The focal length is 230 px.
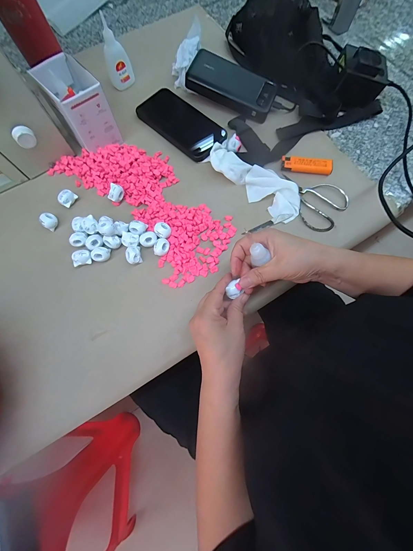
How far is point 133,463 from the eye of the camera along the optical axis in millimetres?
912

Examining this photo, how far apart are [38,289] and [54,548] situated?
61.7 cm

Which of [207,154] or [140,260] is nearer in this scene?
[140,260]

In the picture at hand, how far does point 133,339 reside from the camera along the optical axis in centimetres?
32.8

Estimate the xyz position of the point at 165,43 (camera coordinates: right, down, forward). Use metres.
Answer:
(-0.094, -0.530, 0.534)

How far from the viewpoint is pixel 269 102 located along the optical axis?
1.349 ft

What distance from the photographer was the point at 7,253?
0.366 metres

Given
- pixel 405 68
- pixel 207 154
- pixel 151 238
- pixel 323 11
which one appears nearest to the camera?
pixel 151 238

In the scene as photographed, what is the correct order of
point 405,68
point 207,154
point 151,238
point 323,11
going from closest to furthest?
point 151,238
point 207,154
point 405,68
point 323,11

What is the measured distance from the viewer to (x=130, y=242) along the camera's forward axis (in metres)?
0.344

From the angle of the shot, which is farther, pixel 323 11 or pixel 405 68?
pixel 323 11

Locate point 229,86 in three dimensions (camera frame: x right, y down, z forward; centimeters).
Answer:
(4.0, -32.6, 40.6)

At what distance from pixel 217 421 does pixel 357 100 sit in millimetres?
554

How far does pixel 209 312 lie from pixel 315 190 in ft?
0.897

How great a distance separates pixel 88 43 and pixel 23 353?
623mm

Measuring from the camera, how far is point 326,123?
1.365ft

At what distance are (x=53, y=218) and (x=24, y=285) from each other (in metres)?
0.110

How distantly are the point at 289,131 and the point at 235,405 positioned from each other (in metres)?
0.442

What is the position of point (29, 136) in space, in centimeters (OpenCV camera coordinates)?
(-24.8, -19.5, 32.8)

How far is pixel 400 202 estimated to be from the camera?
0.379 m

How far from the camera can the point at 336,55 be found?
1.576ft

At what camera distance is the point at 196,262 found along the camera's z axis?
34.7 cm

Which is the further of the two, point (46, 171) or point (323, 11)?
point (323, 11)
